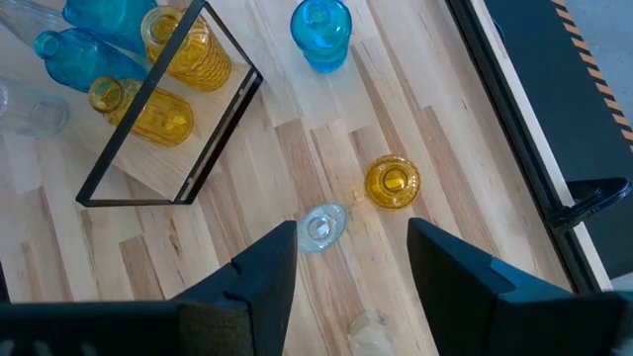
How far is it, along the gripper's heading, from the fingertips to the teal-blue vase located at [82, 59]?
25.8 centimeters.
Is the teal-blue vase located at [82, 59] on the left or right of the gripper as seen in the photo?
Left.
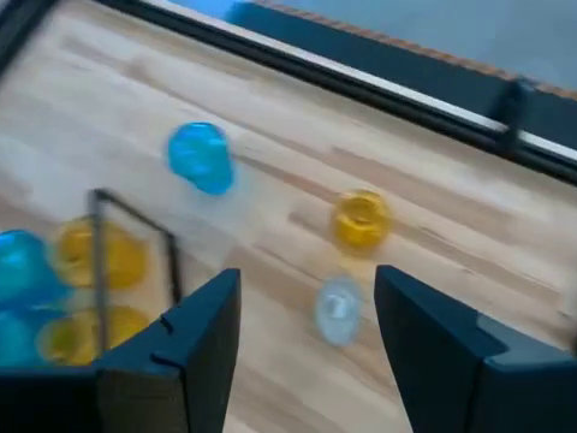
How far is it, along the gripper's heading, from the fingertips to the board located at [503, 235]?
31.0 centimeters.
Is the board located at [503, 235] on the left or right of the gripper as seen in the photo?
Right.
